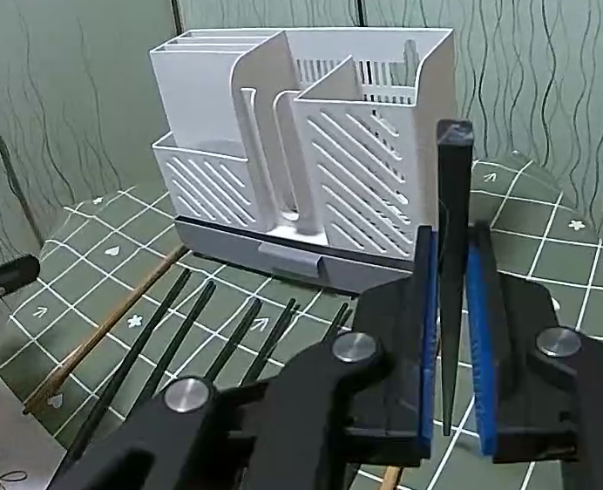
farther from camera: pixel (335, 316) than pixel (175, 486)? (yes/no) -> yes
Which of pixel (343, 295) or pixel (31, 241) is the shorter distance from the camera? Use a full sentence. -> From the camera's viewpoint, the closer of pixel (343, 295) and pixel (31, 241) is pixel (343, 295).
Along the viewing direction, how far away is pixel (298, 213)? Use a full sentence. -> Relative to the camera, pixel (298, 213) sits at a depth of 40.0 centimeters.
How long would a straight line from pixel (298, 213) to pixel (21, 324) be? Use a full sentence. -> Measured point to point, pixel (298, 213) and pixel (21, 324) are 28.9 centimeters apart.
Estimate the distance that separates pixel (175, 486) and pixel (31, 241). Use a full sentence. -> The vector from pixel (175, 486) to pixel (31, 241) has a length of 96.9 centimeters.
Camera distance of pixel (21, 324)? Use a full sentence. -> Along the camera's viewing axis, pixel (21, 324) is 45.0 centimeters out.
